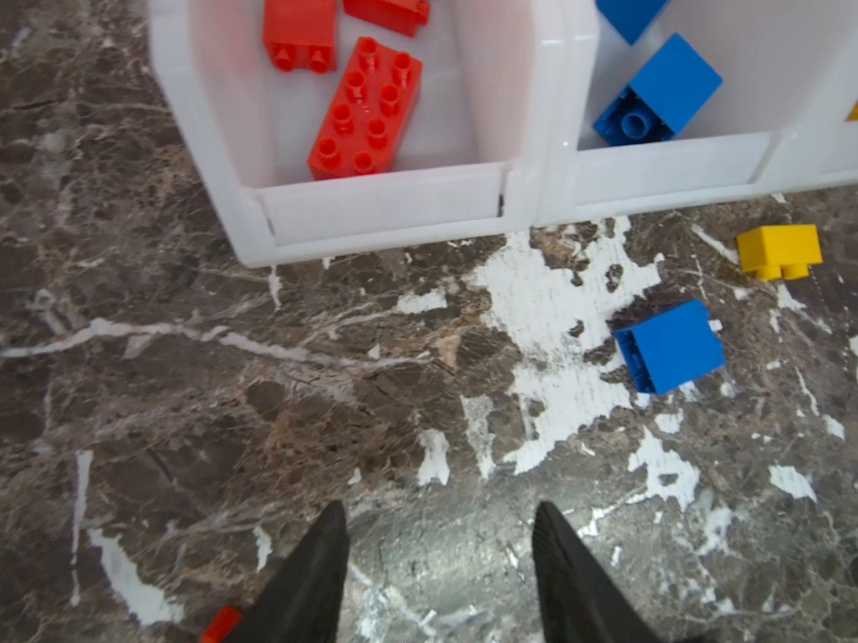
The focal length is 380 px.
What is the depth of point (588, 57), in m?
0.120
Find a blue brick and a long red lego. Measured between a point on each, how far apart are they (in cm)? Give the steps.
Blue brick: at (672, 348), depth ~ 17.6 cm
Long red lego: at (357, 145), depth ~ 16.8 cm
Offset in the image plane ~ 16.9 cm
Depth offset = 17.6 - 16.8 = 0.8 cm
Total distance = sqrt(offset in the image plane**2 + depth offset**2) = sqrt(16.9**2 + 0.8**2) = 16.9 cm
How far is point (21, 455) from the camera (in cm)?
15.4
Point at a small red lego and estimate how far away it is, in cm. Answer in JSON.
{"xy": [387, 1], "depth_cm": 18.1}
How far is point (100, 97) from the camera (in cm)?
17.7
